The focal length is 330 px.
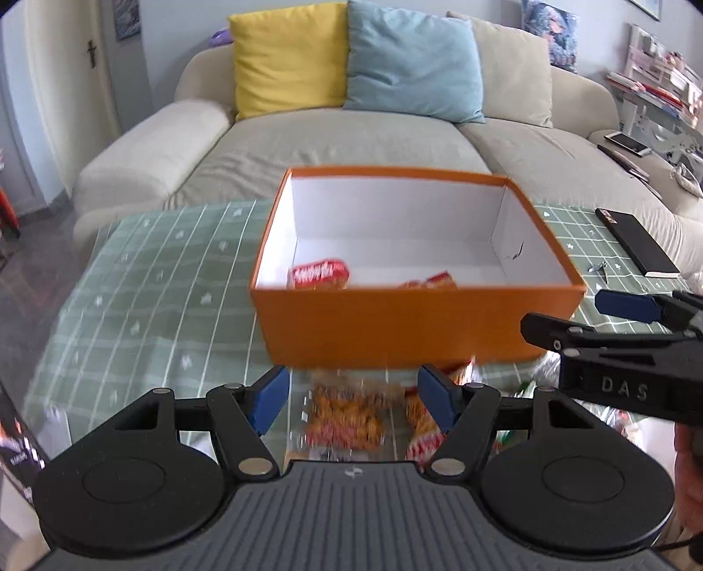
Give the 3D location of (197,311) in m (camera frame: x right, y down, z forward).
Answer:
(-0.186, 0.021, 0.361)

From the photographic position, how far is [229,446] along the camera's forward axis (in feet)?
0.217

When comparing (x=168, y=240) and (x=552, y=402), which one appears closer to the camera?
(x=552, y=402)

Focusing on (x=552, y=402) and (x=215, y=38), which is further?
(x=215, y=38)

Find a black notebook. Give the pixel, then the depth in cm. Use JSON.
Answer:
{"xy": [632, 241], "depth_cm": 47.0}

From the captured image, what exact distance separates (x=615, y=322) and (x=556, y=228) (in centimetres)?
21.7

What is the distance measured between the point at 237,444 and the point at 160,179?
720mm

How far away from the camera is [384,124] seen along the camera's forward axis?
31.08 inches

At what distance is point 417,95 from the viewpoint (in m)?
0.832

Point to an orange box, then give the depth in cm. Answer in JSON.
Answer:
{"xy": [417, 325], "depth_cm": 25.8}

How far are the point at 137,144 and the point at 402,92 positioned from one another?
74.6cm

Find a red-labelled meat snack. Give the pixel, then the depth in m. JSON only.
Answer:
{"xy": [319, 275], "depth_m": 0.382}

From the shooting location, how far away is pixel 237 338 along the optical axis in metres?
0.337

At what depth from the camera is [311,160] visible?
629 mm

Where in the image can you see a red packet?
[432, 281]

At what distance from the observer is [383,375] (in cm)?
31.0

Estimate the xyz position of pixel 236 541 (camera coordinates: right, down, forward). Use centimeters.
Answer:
(-1.9, 4.0, 3.9)

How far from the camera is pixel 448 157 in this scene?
667 millimetres

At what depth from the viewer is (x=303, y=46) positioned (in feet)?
2.616

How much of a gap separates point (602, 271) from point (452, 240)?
0.888 feet

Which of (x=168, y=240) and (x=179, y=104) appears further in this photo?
(x=179, y=104)
